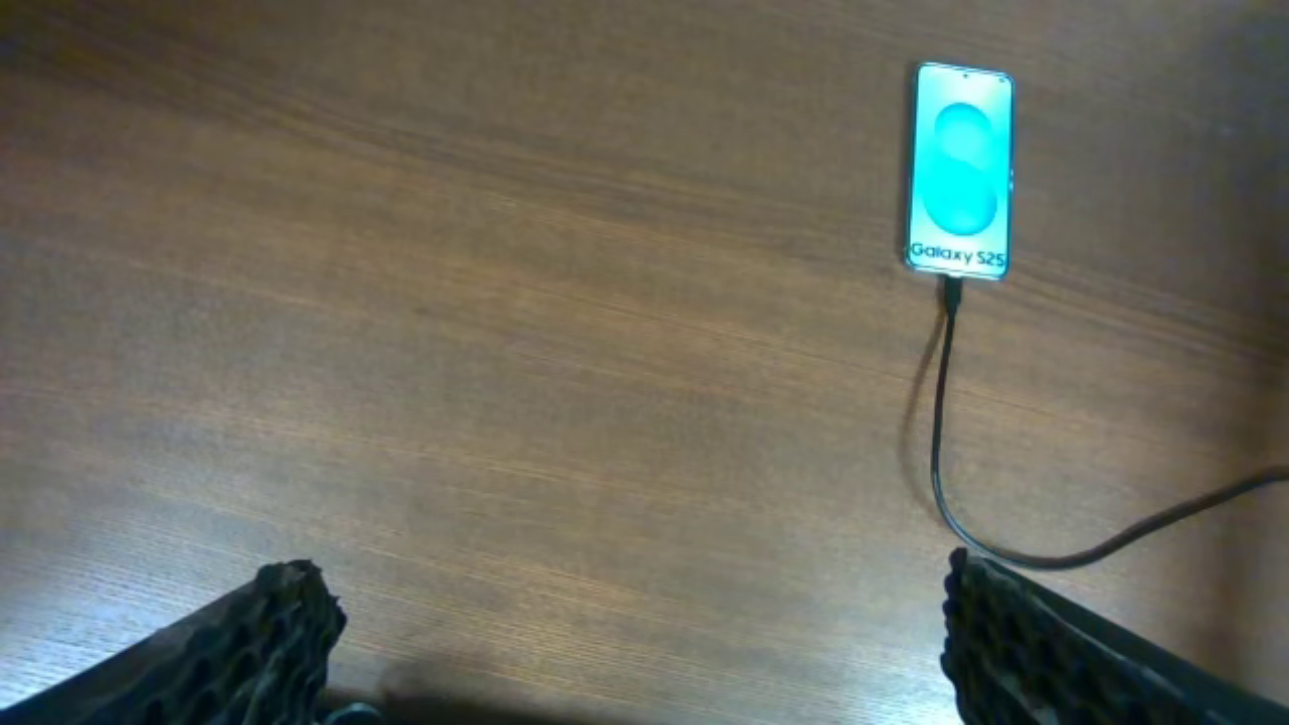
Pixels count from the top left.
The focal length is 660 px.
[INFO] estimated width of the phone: 0.070 meters
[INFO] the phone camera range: 0.445 meters
